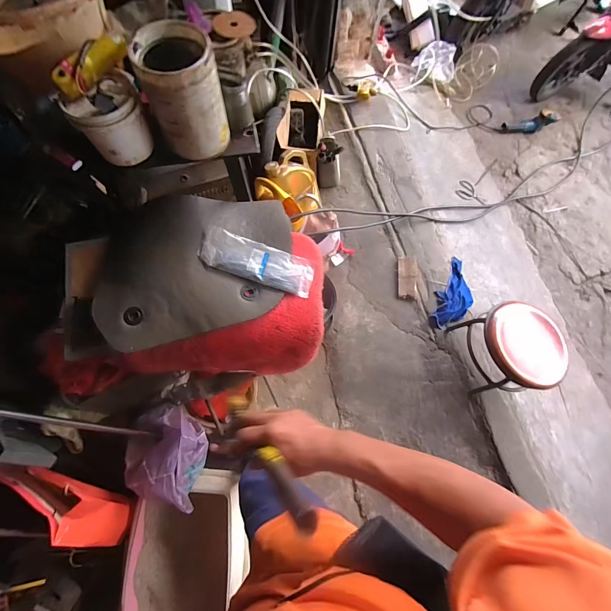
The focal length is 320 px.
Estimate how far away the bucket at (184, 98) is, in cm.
60.0
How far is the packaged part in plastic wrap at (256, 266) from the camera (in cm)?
76.4
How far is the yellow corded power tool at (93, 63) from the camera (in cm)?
54.6
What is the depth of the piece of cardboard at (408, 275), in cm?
131.8
